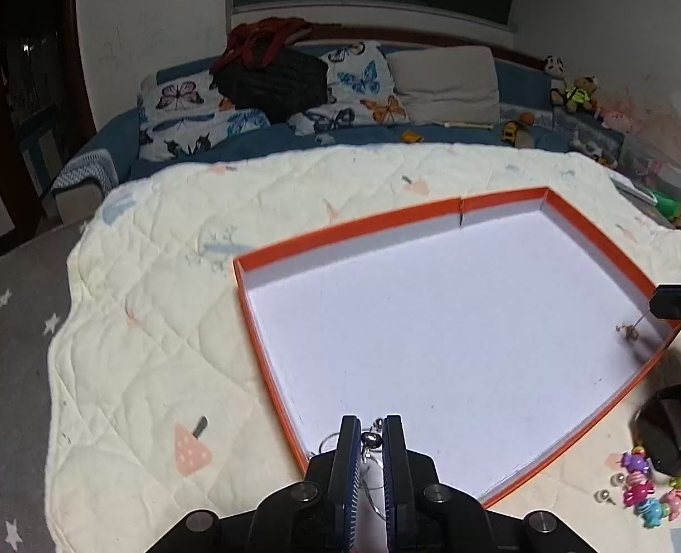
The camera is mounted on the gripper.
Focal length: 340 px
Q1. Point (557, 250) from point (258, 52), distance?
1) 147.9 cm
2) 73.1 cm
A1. 1)

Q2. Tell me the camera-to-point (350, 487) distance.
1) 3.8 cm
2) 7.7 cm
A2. 2)

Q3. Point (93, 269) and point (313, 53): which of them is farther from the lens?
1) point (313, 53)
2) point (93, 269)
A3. 1)

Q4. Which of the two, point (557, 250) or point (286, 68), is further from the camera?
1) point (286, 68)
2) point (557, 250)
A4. 1)

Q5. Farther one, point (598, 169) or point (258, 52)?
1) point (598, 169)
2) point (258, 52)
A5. 2)

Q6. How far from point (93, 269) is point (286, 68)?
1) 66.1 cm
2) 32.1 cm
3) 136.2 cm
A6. 3)

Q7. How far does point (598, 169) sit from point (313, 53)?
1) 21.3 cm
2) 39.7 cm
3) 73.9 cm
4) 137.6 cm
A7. 4)

